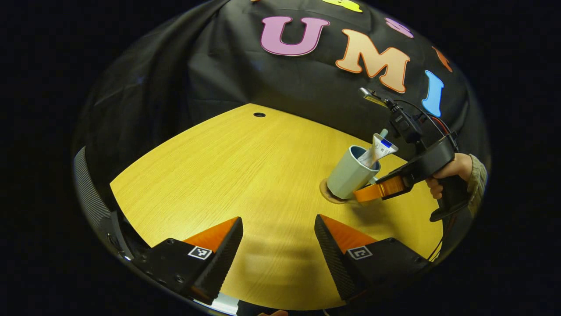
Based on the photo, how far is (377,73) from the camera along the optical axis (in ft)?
1.317

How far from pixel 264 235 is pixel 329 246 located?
5.27 inches

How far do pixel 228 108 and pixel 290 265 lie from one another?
2.570 feet

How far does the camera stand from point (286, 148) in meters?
0.405

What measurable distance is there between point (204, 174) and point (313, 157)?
0.290 metres

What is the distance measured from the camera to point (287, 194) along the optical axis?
271 millimetres

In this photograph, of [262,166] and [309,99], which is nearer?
[262,166]

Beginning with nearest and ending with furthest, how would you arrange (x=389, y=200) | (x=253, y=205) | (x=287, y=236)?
(x=287, y=236) < (x=253, y=205) < (x=389, y=200)

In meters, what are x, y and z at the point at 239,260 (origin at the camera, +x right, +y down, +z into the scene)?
(-0.061, 0.164, 0.148)

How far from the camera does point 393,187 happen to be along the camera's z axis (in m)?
0.166

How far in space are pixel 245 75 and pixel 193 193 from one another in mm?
676

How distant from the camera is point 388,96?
447 mm

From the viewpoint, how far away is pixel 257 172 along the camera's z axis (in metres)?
0.305

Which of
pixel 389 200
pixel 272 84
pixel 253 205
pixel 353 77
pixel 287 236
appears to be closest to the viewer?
pixel 287 236

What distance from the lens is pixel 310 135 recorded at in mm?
514

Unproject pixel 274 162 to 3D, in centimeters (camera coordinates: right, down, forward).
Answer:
(-1.6, 0.4, 34.3)

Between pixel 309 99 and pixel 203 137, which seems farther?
pixel 309 99

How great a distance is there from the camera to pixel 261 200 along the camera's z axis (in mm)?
249

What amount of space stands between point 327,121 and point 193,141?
587mm

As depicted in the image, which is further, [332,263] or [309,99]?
[309,99]

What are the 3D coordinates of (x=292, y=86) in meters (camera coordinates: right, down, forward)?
(0.058, -0.402, 0.577)

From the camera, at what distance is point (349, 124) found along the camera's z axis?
0.612 m

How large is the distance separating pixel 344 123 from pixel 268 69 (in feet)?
1.592
